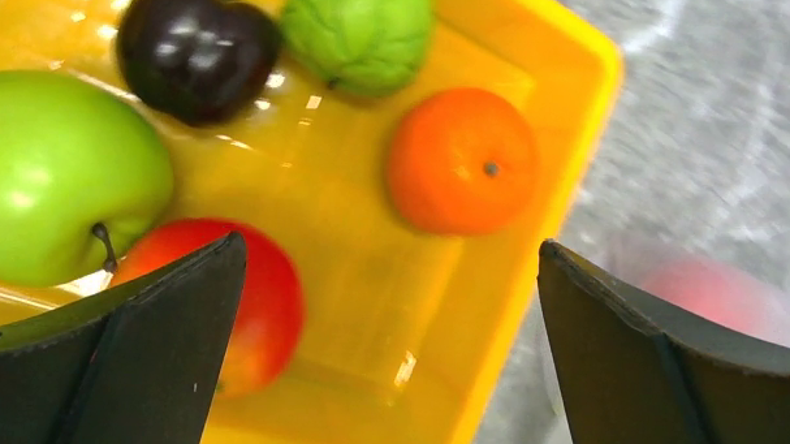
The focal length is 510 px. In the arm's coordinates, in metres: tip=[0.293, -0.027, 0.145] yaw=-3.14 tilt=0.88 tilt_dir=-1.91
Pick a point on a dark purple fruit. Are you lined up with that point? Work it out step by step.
Dark purple fruit: pixel (198, 63)
Spot straight below the gripper: (307, 205)
Error right in the image: about -0.052 m
Error up in the image: about 0.062 m
Image right, in the arm's axes = (cos(yaw), sin(yaw)) = (cos(-3.14), sin(-3.14)) = (-1.000, -0.002)
Image up, in the arm's axes = (-sin(yaw), cos(yaw)) = (0.002, -1.000)
Move = error right * image right + error up * image up = -0.052 * (-1.000, -0.002) + 0.062 * (0.002, -1.000) = (0.052, -0.062) m
Goal = tip + move = (0.293, -0.027) + (0.052, -0.062) = (0.345, -0.089) m
Length of the move = sqrt(0.052^2 + (-0.062)^2) = 0.081 m
Lined up (within 0.02 m)? 0.081 >= 0.02, so no
